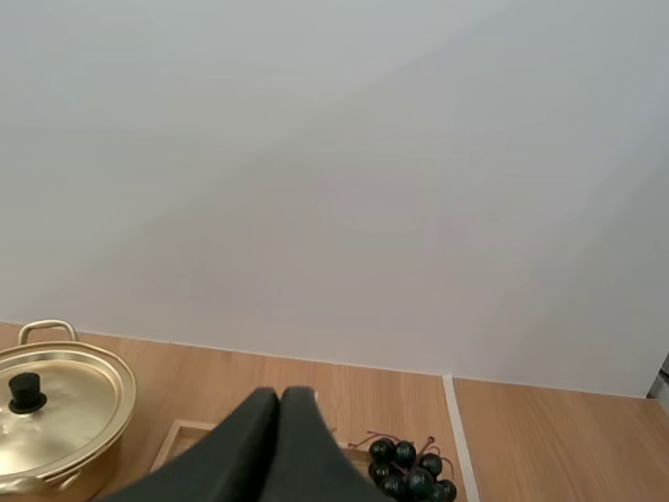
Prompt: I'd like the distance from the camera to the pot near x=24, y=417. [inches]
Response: ~16.0 inches

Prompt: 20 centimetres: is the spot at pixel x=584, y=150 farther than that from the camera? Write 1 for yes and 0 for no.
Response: 1

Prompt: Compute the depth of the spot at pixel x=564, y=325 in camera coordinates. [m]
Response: ~0.594 metres

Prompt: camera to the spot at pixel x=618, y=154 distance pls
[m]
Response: ~0.506 metres

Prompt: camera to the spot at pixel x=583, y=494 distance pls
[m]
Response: ~0.485 metres

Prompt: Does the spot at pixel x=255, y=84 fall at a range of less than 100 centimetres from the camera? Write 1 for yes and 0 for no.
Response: 1

